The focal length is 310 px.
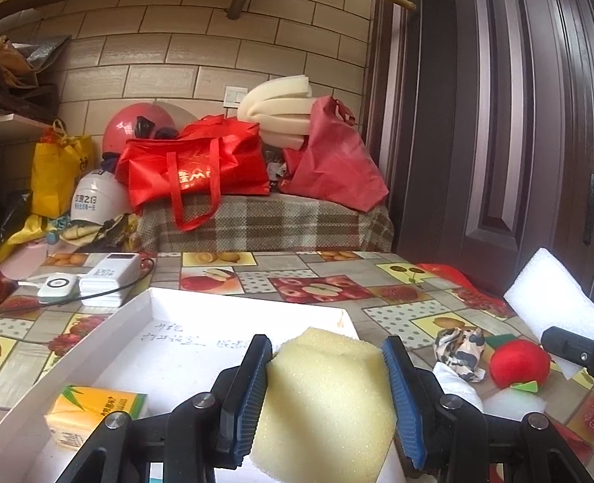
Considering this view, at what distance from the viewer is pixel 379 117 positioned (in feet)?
3.354

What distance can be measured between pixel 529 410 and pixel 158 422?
0.958ft

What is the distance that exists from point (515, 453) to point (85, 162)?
108.9 cm

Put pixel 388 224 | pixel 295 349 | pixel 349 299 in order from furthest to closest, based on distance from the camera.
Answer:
pixel 388 224, pixel 349 299, pixel 295 349

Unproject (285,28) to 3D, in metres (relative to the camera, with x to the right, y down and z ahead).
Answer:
(-0.069, -0.887, 1.041)

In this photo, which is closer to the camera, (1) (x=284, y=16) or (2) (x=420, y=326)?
(2) (x=420, y=326)

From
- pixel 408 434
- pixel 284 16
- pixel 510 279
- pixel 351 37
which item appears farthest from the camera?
pixel 351 37

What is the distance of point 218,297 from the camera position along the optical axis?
35.5cm

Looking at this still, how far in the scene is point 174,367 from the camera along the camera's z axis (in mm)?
264

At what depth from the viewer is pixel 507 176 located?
729 millimetres

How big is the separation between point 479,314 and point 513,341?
22.5 centimetres

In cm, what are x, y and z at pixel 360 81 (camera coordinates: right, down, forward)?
(26.2, -70.7, 118.8)

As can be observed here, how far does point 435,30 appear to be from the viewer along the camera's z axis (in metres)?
0.831

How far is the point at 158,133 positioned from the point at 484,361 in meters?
0.942

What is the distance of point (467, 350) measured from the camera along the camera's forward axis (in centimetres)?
27.2

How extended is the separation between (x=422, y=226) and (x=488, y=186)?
26.5cm

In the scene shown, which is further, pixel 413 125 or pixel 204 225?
pixel 413 125

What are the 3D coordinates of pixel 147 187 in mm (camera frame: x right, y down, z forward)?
(-378, -142, 702)

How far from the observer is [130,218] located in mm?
808

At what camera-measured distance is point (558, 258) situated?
18.38 inches

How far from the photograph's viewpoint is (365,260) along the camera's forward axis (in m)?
0.729

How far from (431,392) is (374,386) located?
0.076ft

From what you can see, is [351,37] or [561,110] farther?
[351,37]
